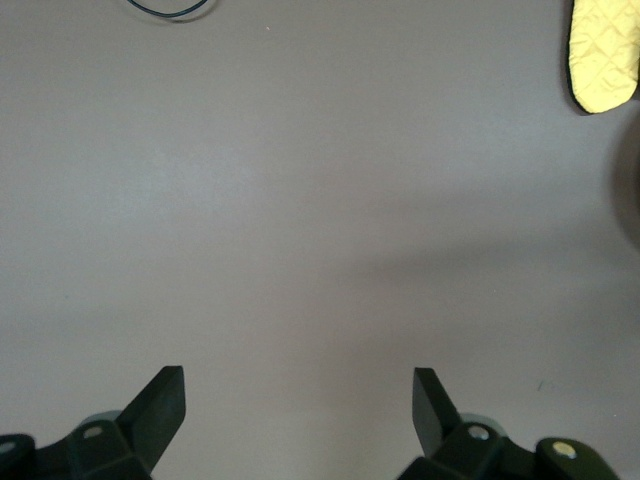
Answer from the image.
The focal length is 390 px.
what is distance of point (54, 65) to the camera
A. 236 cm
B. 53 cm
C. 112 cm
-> B
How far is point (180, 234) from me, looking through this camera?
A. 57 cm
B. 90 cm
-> A
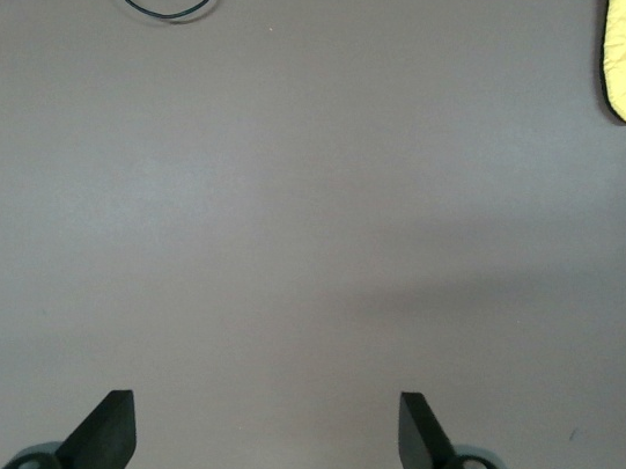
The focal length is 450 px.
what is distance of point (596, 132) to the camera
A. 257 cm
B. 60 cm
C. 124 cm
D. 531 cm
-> B
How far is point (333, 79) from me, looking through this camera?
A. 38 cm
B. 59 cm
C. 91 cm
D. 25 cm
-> B
